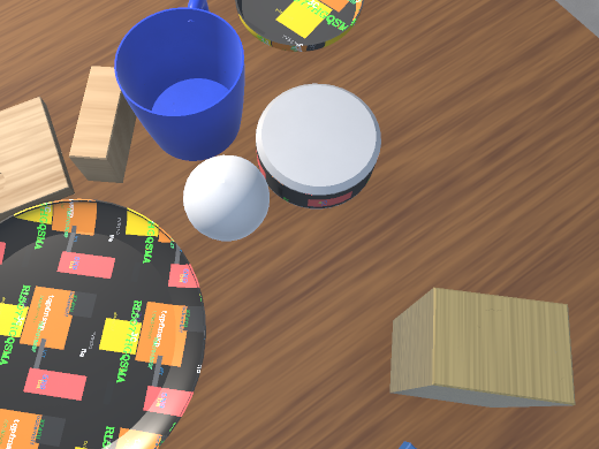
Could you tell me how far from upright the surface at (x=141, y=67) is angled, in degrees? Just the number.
5
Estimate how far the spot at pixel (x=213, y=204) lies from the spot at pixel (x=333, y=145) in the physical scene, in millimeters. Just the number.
92
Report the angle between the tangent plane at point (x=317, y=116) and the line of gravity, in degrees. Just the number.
90
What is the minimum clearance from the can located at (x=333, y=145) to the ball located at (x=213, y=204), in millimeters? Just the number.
5
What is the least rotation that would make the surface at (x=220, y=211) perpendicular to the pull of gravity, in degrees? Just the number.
39
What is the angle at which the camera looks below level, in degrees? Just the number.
71
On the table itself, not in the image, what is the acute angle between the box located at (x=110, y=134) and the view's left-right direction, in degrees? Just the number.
86
